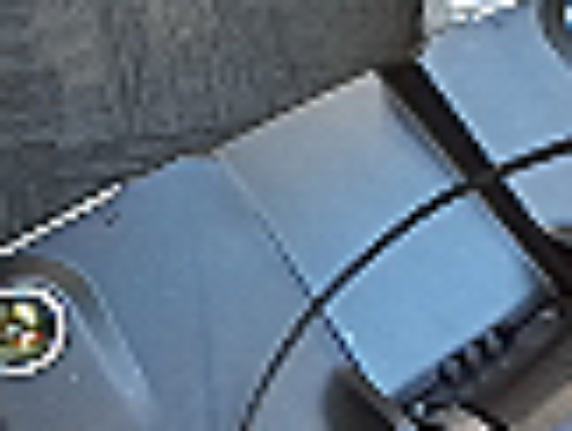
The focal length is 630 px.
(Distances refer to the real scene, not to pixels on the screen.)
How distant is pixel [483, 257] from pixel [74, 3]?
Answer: 54.0 cm
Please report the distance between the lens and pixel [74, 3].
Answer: 73.4 cm
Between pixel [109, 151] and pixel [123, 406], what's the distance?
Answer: 36.5 cm
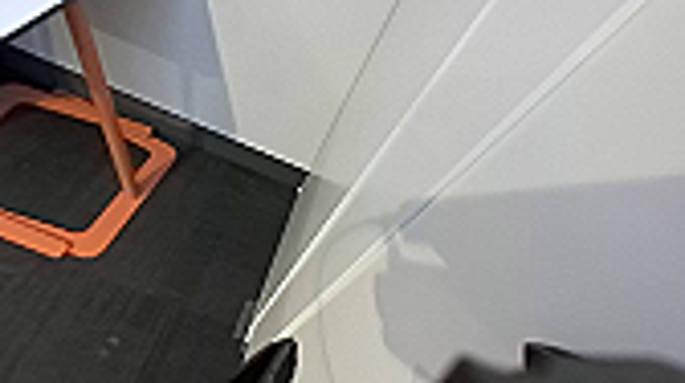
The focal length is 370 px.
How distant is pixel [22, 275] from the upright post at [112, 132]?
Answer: 39.2 cm
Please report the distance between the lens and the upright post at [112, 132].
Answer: 80.1 cm
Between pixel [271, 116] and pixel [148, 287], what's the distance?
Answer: 55.9 cm
